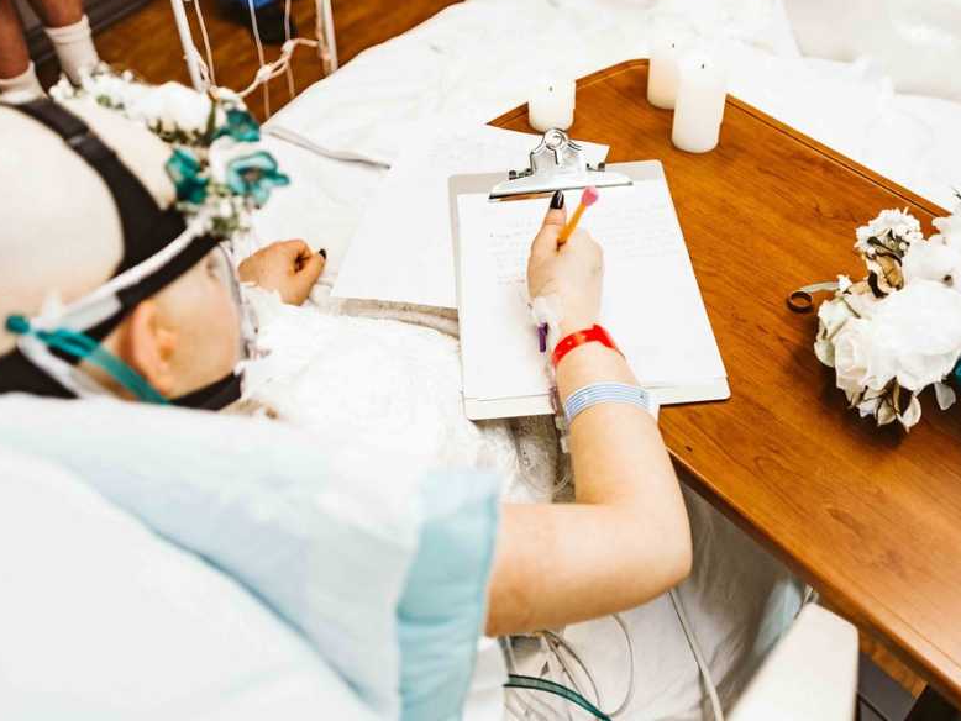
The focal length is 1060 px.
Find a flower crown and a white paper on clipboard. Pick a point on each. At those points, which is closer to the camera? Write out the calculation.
Flower crown: at (194, 143), depth ≈ 72.7 cm
White paper on clipboard: at (628, 299), depth ≈ 95.7 cm
Compare the depths: 72.7 < 95.7
Closer to the camera: flower crown
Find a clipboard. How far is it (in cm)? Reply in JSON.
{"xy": [544, 182], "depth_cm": 107.2}
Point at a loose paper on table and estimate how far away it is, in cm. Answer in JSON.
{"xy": [423, 217], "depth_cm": 107.6}
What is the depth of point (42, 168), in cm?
64.5
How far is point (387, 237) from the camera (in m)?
1.060
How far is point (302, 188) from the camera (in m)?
1.265
